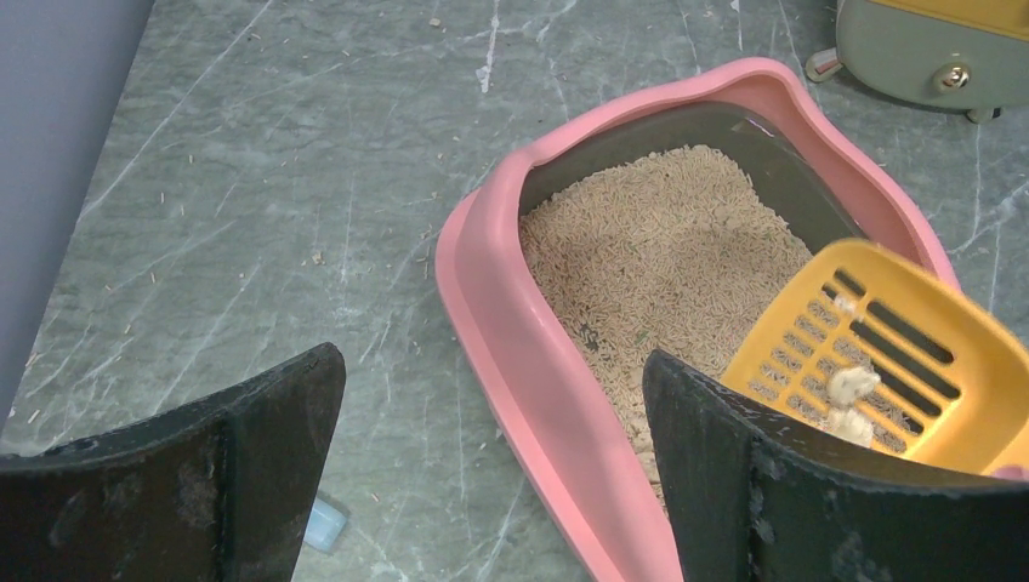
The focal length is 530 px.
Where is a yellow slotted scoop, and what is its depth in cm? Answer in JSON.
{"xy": [863, 312], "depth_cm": 22.7}
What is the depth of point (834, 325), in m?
0.228
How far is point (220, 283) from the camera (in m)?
0.363
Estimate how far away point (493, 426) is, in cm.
35.3
